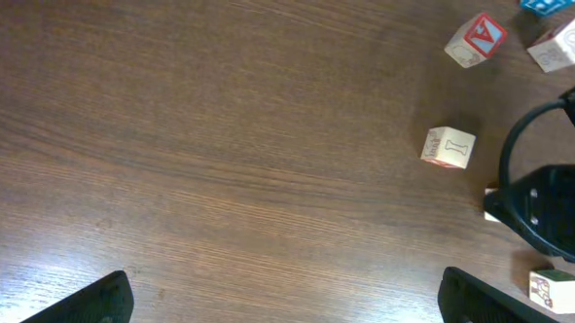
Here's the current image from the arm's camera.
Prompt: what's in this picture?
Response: a few small patterned blocks and a black curved object sit on the right side of a brown wood-grain surface, with dark gripper tips at the bottom edge.

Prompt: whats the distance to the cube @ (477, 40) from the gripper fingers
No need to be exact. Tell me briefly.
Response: Roughly 0.29 meters.

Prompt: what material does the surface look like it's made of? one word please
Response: wood

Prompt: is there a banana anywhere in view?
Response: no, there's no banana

